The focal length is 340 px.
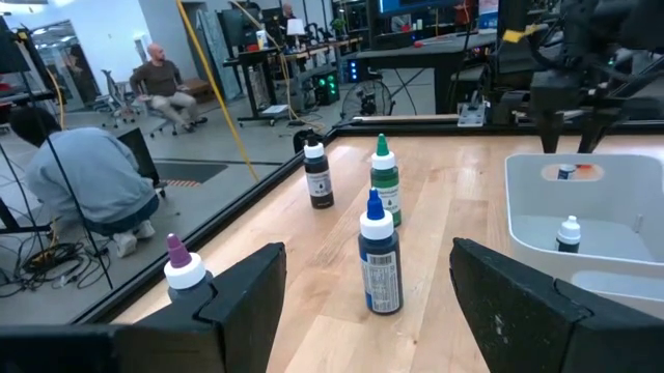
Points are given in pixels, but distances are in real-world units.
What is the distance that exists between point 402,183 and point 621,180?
274 mm

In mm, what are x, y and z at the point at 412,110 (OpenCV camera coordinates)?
(727, -750, 3150)

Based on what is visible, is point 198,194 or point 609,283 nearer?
point 609,283

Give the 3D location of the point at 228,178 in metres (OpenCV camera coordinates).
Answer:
(-0.913, -0.098, 2.893)

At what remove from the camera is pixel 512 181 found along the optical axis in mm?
390

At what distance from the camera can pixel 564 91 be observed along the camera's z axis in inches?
14.89

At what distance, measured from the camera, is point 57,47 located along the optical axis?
387.1 cm

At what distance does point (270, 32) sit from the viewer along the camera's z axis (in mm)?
3694

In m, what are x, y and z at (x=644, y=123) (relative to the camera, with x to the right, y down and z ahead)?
(0.543, -0.116, 0.582)

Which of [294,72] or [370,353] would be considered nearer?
[370,353]

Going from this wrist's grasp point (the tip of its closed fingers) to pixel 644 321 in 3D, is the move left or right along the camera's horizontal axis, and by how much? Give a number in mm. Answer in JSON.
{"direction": "right", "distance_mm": 41}

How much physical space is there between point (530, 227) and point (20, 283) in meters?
2.63

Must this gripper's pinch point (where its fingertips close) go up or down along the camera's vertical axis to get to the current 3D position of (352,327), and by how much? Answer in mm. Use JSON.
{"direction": "down", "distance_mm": 104}

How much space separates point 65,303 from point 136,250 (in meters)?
0.42

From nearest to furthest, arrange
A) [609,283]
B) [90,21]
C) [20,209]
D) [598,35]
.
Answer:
[609,283]
[598,35]
[20,209]
[90,21]

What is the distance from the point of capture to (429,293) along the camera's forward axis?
0.32 m

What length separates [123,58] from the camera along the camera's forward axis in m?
4.41

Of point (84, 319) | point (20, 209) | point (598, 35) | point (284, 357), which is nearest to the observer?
point (284, 357)

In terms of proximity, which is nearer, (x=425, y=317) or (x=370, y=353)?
(x=370, y=353)

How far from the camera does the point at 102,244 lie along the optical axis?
2148 mm

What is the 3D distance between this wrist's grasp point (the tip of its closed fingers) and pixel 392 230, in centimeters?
17.5

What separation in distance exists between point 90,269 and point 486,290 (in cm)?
245.3

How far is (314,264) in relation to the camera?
0.39m

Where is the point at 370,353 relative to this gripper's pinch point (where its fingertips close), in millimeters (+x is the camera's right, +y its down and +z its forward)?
(19, 114, 162)

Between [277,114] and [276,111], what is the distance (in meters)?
0.05

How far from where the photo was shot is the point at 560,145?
58.5 centimetres

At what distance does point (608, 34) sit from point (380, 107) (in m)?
3.09
